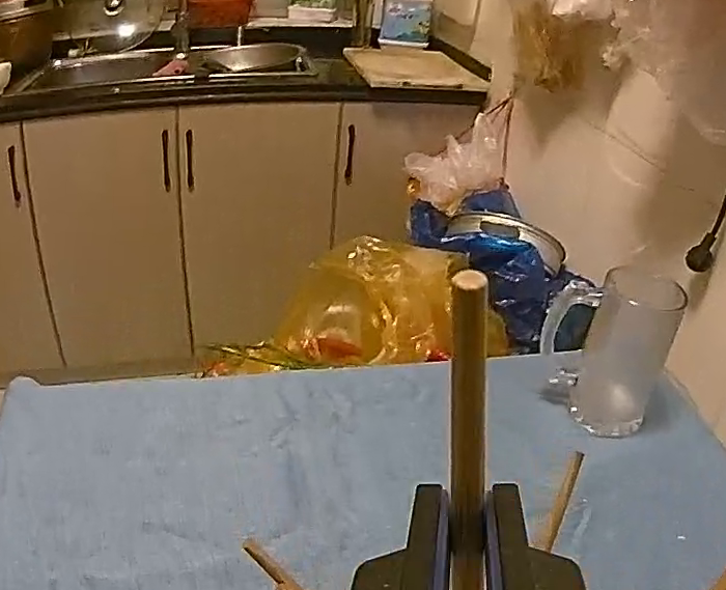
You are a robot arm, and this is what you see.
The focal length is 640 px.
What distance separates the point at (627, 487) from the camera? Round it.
0.51 m

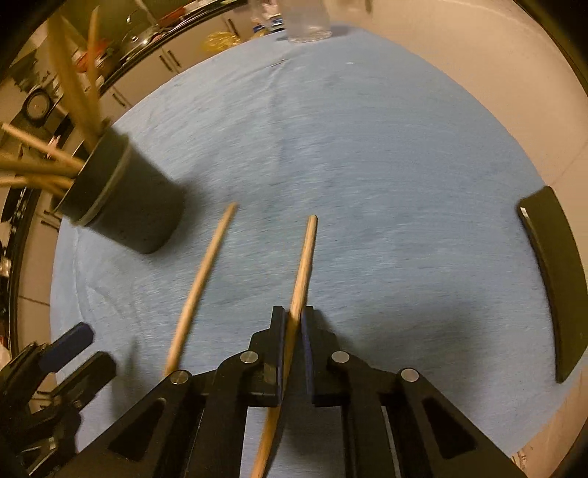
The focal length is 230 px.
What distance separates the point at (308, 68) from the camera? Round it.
0.21 m

